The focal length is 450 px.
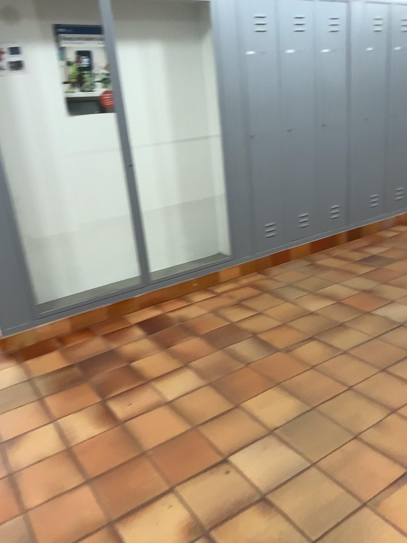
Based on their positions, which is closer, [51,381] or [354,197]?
[51,381]

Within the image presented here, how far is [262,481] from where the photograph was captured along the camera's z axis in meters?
1.73

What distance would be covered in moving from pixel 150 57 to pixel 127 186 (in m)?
1.01

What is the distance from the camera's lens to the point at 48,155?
3.23 m

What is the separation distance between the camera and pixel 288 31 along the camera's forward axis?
362cm

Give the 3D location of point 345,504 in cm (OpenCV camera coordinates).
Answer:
(51, 85, 159)

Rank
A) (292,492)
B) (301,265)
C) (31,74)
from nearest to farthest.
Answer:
(292,492) < (31,74) < (301,265)

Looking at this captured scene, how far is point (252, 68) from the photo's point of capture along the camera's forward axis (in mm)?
3578

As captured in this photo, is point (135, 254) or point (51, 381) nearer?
point (51, 381)

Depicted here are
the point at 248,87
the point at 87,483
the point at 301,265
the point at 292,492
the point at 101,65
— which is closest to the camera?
the point at 292,492

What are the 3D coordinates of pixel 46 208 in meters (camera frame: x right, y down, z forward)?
(-1.15, -0.42, 3.31)

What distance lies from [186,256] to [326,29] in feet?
7.46

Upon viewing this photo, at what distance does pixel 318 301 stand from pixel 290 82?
1902 mm

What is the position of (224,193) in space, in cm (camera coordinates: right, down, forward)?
(18, -60, 369)

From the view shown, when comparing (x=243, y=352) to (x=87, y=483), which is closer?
(x=87, y=483)

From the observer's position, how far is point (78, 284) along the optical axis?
3.57 meters

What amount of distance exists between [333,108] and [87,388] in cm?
327

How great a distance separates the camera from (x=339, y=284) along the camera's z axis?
348 cm

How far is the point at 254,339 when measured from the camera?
9.16 feet

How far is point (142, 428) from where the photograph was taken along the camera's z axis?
82.6 inches

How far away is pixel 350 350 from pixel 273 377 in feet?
1.69

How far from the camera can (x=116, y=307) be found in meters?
3.44

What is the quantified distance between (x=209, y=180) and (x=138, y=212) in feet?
2.61
